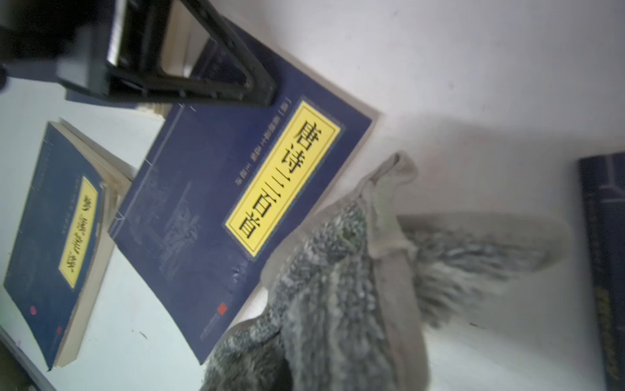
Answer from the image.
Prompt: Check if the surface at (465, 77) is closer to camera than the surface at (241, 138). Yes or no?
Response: Yes

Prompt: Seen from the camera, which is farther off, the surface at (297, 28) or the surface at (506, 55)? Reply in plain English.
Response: Of the pair the surface at (297, 28) and the surface at (506, 55), the one farther out is the surface at (297, 28).

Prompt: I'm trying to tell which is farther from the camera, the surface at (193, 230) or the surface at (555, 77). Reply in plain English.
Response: In this photo, of the surface at (193, 230) and the surface at (555, 77), the more distant one is the surface at (193, 230).

